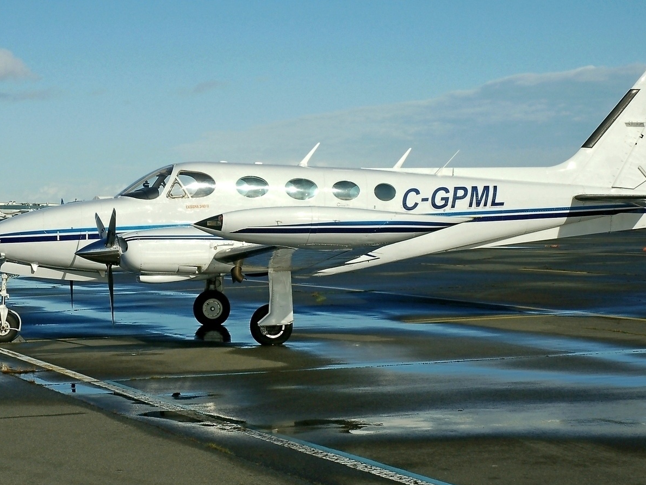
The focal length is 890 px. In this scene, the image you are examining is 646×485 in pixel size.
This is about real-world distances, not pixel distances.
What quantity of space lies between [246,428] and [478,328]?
26.7 ft

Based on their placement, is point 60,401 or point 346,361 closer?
point 60,401

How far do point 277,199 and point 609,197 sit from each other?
20.1 feet

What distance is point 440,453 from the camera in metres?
7.22

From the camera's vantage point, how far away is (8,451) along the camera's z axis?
7343mm

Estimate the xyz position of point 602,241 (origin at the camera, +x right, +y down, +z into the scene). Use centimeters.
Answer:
(1505, -6, 4768)

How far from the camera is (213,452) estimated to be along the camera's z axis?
7.26 meters

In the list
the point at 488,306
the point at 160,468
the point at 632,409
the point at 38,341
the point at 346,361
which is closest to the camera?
the point at 160,468

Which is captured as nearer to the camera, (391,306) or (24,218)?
(24,218)

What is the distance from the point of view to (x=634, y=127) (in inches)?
676

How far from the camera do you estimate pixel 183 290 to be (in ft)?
77.2

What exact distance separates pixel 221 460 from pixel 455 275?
2094cm

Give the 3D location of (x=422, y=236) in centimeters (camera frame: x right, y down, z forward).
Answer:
(173, -10, 1552)

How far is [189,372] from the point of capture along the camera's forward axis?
11462 millimetres

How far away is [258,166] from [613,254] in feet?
80.5

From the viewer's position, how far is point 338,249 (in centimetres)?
1284

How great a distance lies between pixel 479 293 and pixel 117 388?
43.4 feet

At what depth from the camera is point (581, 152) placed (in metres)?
17.1

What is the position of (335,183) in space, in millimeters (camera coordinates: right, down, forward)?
(208, -1008, 15132)

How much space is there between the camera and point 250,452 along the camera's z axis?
23.9ft

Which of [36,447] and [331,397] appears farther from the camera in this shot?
[331,397]

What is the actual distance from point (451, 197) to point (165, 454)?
31.6 ft

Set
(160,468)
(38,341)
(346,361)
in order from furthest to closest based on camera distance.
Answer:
(38,341), (346,361), (160,468)
